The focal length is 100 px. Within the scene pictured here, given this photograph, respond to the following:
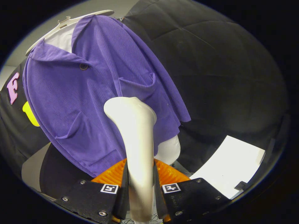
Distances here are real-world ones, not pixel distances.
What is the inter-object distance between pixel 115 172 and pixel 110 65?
229 millimetres

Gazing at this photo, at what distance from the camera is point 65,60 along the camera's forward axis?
0.137m

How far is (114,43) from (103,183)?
0.300 meters

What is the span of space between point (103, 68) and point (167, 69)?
67.6 cm

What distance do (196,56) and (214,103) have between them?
0.365 m

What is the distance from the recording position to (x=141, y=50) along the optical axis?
222 mm

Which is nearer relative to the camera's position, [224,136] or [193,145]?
[224,136]

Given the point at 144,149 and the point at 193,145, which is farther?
the point at 193,145

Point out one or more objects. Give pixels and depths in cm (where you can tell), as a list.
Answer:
- garment steamer [133,130]
- white hanger [68,23]
- purple corduroy shirt [83,93]: 19.8 cm

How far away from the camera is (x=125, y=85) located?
0.211m

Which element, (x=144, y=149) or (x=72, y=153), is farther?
(x=72, y=153)

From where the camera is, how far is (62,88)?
0.171m

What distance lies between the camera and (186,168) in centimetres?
89.7

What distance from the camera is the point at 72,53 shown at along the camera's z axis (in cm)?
14.6

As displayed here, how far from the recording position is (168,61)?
0.696 m

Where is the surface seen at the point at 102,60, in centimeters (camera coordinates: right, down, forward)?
(-10.4, -14.0, 18.8)

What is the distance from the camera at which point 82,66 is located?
0.172 meters

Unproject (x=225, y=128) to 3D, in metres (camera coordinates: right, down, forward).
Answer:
(0.555, 0.122, 0.578)
